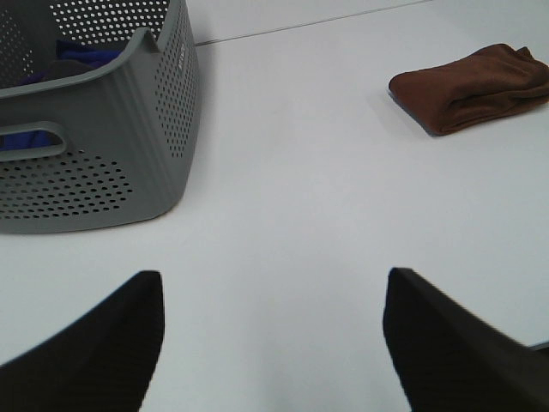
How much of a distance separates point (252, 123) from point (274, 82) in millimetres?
91

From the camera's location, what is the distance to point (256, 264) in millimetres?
418

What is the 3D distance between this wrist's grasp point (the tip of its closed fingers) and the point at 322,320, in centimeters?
27.2

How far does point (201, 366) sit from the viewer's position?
14.09 inches

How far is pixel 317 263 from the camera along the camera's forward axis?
0.413 metres

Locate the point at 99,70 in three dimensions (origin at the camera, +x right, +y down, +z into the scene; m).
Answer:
(-0.131, -0.087, 0.320)

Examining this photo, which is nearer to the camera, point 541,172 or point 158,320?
point 158,320

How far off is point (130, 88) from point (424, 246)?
30.6 cm

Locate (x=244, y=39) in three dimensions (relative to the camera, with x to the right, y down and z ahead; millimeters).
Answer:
(-48, -242, 699)

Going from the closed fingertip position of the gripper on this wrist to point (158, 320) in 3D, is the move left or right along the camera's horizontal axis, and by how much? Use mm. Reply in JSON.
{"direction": "left", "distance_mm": 31}

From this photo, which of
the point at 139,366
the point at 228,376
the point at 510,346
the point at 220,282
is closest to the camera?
the point at 510,346

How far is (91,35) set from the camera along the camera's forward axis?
0.654 meters

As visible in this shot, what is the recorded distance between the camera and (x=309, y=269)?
1.342 feet

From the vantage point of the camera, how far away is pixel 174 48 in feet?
1.499

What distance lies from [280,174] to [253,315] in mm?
173

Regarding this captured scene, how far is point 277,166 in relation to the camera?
50.3 cm

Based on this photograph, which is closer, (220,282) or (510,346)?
(510,346)

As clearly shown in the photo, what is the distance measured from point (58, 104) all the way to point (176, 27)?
18.1 centimetres

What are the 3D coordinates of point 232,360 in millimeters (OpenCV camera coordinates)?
(-35, 146, 358)

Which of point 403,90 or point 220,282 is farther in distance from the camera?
point 403,90

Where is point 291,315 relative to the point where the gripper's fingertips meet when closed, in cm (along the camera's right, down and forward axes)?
(1.6, 8.3, 25.9)

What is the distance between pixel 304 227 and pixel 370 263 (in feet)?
0.249

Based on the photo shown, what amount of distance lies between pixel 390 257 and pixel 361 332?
8.1cm

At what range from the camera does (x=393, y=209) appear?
44.8 centimetres

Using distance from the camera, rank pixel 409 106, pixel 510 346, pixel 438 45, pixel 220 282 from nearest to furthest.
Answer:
pixel 510 346 < pixel 220 282 < pixel 409 106 < pixel 438 45

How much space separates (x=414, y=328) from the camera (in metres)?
0.100

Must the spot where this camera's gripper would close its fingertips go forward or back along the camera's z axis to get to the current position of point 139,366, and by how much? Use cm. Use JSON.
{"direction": "back", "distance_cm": 2.0}
